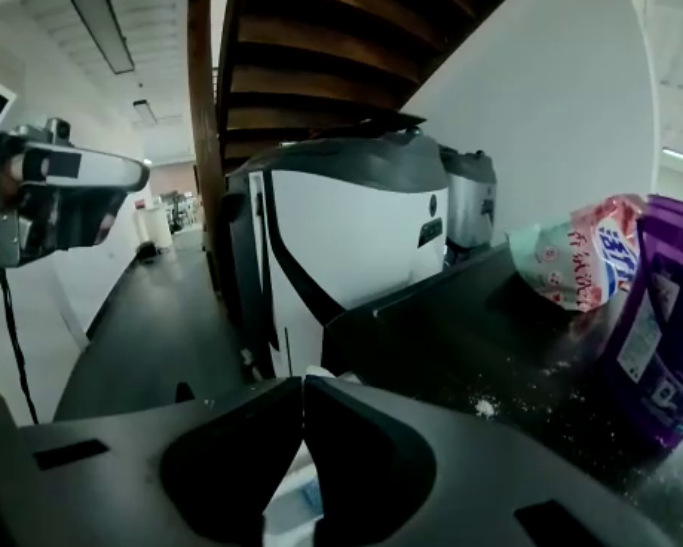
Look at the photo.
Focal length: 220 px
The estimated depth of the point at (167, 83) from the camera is 6.1 feet.
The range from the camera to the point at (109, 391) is 2.6 feet.
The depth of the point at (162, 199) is 11.5 feet.
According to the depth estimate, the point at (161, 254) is 9.8 feet from the camera.
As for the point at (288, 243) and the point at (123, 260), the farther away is the point at (123, 260).
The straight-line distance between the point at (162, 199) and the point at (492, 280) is 17.0 feet.
